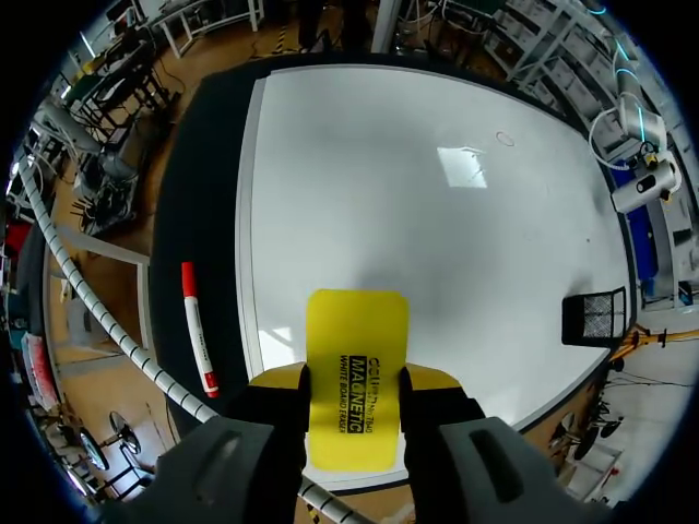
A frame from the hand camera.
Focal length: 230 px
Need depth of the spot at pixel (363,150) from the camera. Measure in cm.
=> 23.6 centimeters.
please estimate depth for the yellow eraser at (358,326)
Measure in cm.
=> About 10.5 centimeters.
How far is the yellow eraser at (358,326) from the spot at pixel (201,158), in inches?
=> That's roughly 11.3 inches.
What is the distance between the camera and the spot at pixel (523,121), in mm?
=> I'd say 290 millimeters.
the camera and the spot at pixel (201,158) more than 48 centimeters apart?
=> no
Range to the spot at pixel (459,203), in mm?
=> I'd say 237 millimeters.
